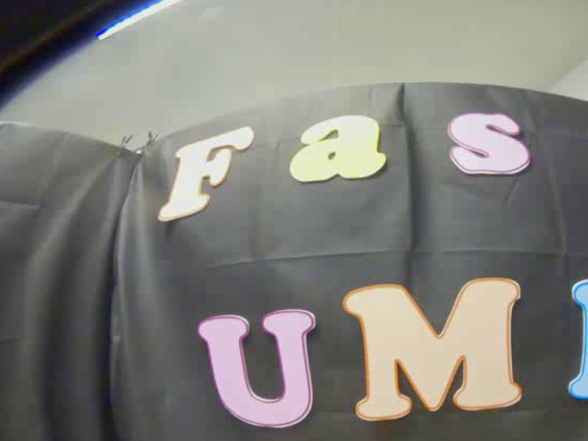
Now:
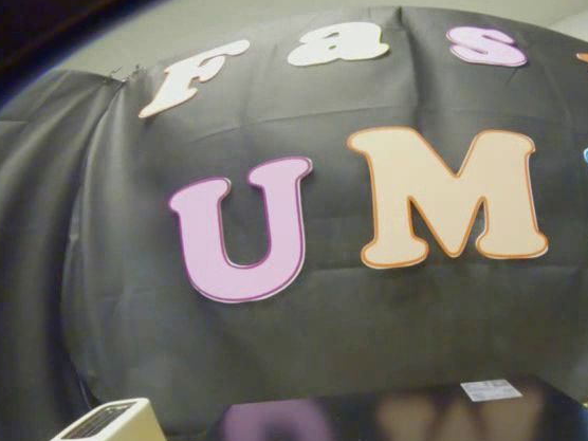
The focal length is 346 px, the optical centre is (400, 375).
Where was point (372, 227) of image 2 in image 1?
[365, 385]
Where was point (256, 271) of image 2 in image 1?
[275, 405]
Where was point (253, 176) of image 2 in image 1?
[266, 322]
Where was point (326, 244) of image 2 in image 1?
[329, 393]
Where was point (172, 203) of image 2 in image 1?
[201, 331]
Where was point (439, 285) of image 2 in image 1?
[423, 427]
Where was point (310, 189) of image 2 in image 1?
[315, 340]
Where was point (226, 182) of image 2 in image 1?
[245, 323]
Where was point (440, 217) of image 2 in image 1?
[422, 377]
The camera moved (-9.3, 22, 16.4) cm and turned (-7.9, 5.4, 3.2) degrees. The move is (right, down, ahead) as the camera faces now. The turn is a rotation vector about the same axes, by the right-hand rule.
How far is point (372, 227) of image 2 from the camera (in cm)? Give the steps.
Match in image 1: (365, 385)
Lens distortion: too large to triangulate
Depth by eye ≈ 57.4 cm
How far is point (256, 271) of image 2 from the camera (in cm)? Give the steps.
Match in image 1: (275, 405)
Lens distortion: too large to triangulate
Depth by eye ≈ 58.9 cm
